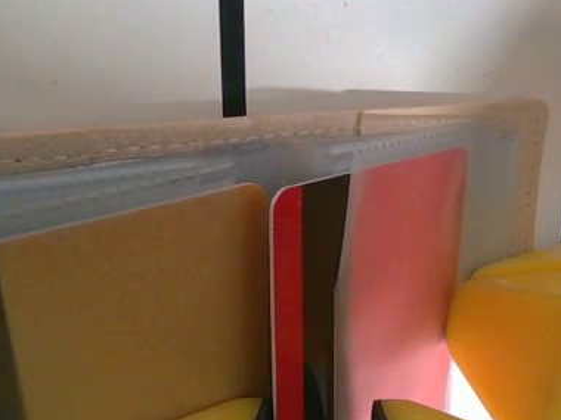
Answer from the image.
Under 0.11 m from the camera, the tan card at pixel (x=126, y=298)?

Yes

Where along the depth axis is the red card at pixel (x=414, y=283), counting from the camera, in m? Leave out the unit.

0.112

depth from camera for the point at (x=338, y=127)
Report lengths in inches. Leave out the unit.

3.8

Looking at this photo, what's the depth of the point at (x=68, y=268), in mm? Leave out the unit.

68

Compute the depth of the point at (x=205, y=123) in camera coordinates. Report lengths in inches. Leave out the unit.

3.3

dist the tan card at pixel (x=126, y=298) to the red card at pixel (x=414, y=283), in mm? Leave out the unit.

59

